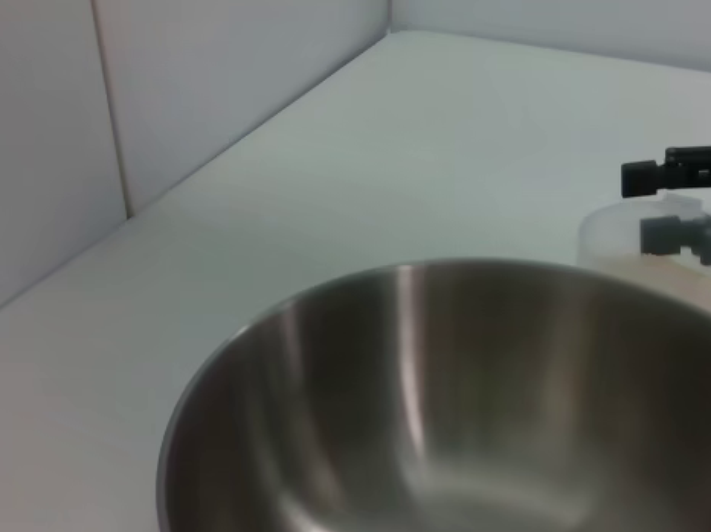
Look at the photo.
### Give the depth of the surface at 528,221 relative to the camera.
57.8 cm.

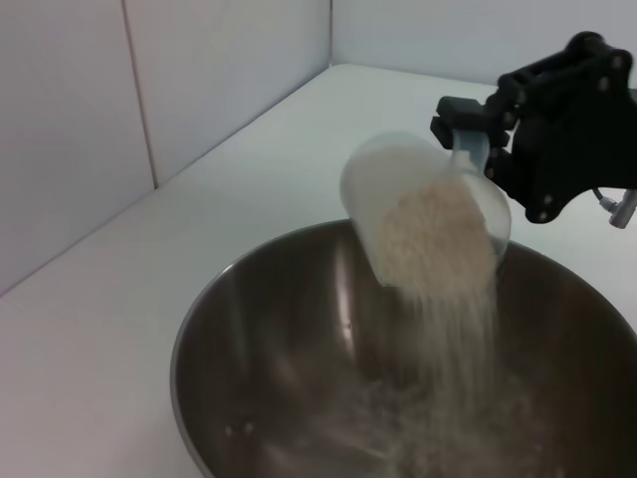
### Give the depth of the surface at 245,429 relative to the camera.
33.7 cm.

